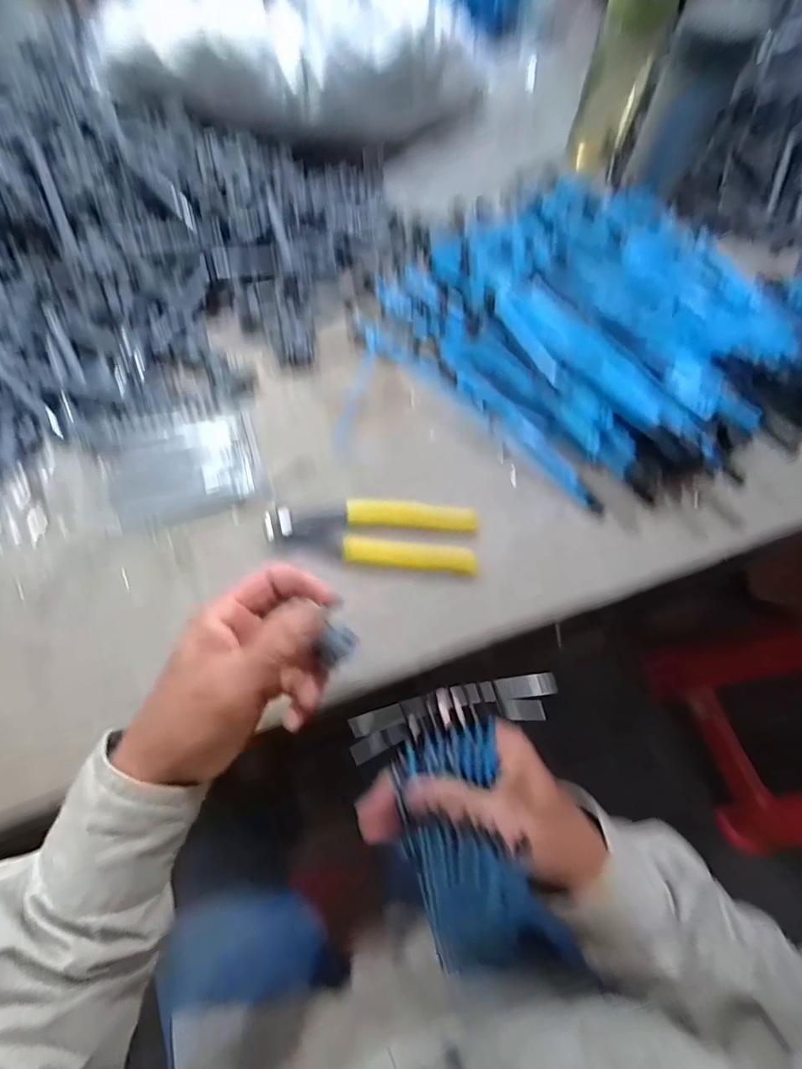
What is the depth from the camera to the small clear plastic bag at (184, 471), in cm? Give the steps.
Opposite edges: (107, 490), (258, 451)
True size across the line of sight ≈ 13.6 cm
Size in the image = sqrt((258 - 107)^2 + (490 - 451)^2) = 156 px
Focal length ≈ 490 px
Distance from the camera = focal length * true size / size in the image = 490 * 13.6 / 156 = 42.7 cm
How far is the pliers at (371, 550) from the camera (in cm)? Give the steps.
Opposite edges: (265, 516), (473, 535)
True size across the line of sight ≈ 16.8 cm
Size in the image = sqrt((473 - 265)^2 + (535 - 516)^2) = 209 px
Distance from the camera = focal length * true size / size in the image = 490 * 16.8 / 209 = 39.4 cm
